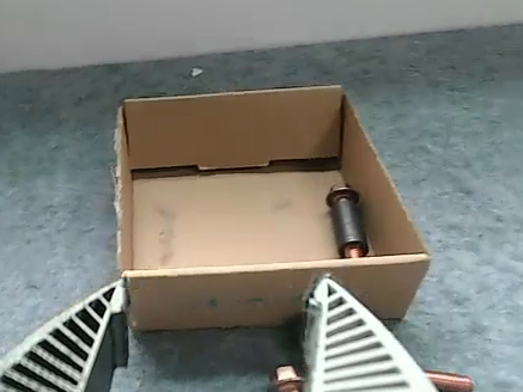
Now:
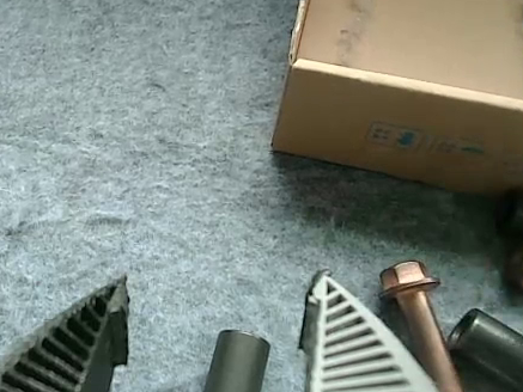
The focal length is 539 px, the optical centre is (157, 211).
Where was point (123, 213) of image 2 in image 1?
hidden
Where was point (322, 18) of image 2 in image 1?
[143, 216]
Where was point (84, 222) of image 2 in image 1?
out of view
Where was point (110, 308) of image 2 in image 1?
on the gripper
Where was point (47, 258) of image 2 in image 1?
out of view
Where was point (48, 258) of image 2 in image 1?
out of view
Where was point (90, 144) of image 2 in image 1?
out of view
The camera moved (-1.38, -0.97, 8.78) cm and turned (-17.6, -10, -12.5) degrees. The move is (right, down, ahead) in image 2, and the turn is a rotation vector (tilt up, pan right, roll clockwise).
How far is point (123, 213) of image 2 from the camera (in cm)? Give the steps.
Match in image 1: hidden, so can't triangulate
Depth by eye ≈ 21.8 cm
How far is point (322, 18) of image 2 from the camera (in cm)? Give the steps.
Match in image 1: (143, 216)
Lens distortion: small
Without the rotation = (143, 216) rotated by (17.6, 10, 12.5) degrees = (257, 53)
Parallax in x = 257 − 322 = -65 px
Pixels from centre = 257 − 157 = 100 px
Depth = (focal length × move right − pixels from centre × move ahead) ÷ parallax = (539 × (-1.38) − 100 × 8.78) ÷ (-65) = (-743.82 − 878) ÷ (-65) = -1621.82 ÷ (-65) = 25.0 cm
